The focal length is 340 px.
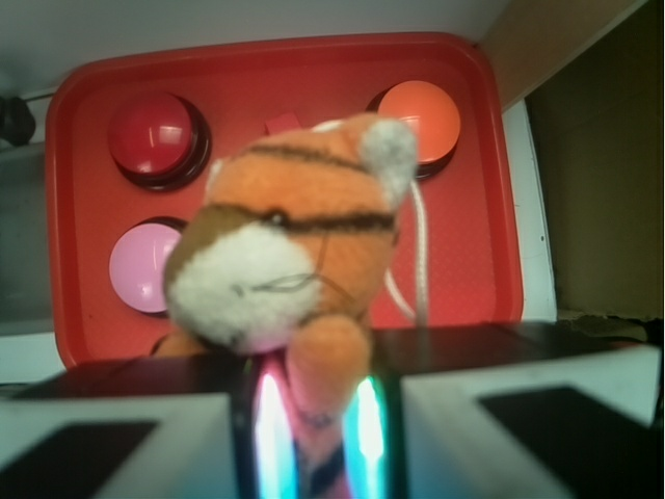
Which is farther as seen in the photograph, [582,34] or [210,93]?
[210,93]

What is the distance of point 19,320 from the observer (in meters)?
0.296

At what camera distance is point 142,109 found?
276mm

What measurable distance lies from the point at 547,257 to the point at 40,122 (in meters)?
0.508

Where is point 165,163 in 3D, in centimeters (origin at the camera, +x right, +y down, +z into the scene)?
(-12.4, -7.5, 28.0)

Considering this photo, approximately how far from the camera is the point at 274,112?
1.018ft

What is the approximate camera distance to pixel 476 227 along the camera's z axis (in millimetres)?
313

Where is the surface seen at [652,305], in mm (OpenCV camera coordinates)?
(260, 39, 238)

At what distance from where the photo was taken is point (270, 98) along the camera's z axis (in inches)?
12.23

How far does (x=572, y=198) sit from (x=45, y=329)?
499mm

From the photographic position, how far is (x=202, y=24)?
278 mm

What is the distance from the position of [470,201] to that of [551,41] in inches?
5.46

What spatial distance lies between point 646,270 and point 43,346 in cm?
51.4

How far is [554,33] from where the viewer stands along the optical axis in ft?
0.736

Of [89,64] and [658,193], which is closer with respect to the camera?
[658,193]

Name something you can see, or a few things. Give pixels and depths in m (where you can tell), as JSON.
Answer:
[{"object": "plush tiger", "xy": [296, 260]}, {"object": "red tray", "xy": [72, 207], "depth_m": 0.298}]

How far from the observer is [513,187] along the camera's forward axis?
1.055ft

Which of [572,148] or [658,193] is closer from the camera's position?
[658,193]
